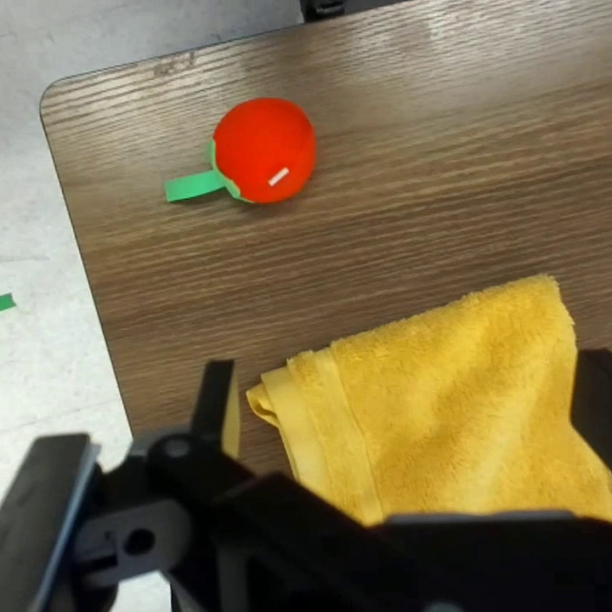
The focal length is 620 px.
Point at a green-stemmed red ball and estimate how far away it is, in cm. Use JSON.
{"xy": [268, 150], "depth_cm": 28.9}
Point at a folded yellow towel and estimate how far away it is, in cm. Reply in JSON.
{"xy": [445, 417], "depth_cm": 34.2}
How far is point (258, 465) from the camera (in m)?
0.360
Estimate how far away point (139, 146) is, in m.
0.334
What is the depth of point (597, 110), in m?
0.347
